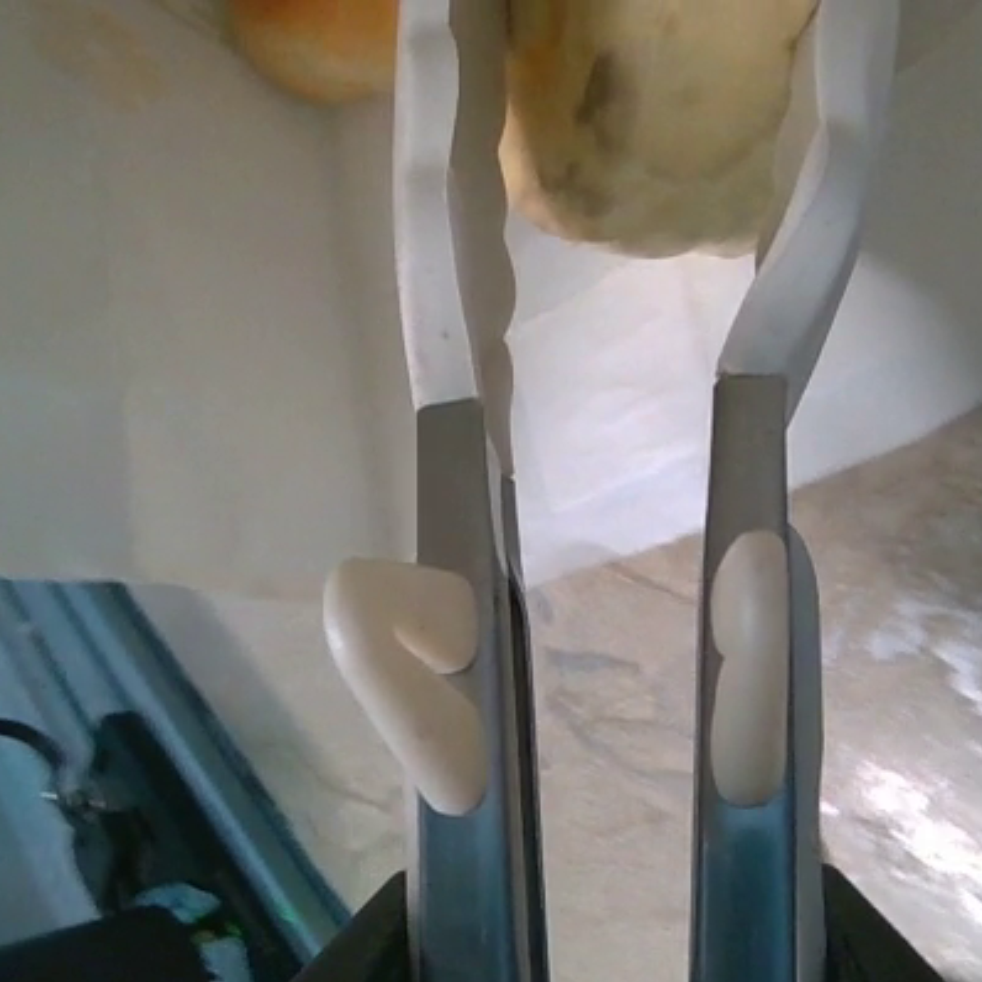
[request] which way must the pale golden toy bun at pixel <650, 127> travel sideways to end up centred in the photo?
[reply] left
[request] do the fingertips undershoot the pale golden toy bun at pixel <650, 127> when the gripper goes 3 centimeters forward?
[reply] yes
